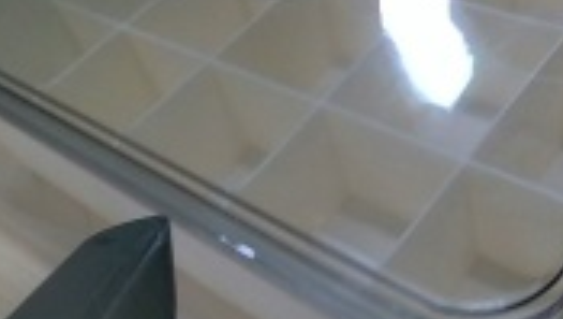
The estimated depth of the spot at column 403, row 72 from the camera is 25.5 cm.
The z-distance from the camera to the spot at column 477, row 201 is 20.5 cm.
The photo places the spot at column 352, row 217 at a depth of 25.6 cm.
Of the spot at column 410, row 14 and the spot at column 114, row 140, the one with the larger depth is the spot at column 410, row 14.
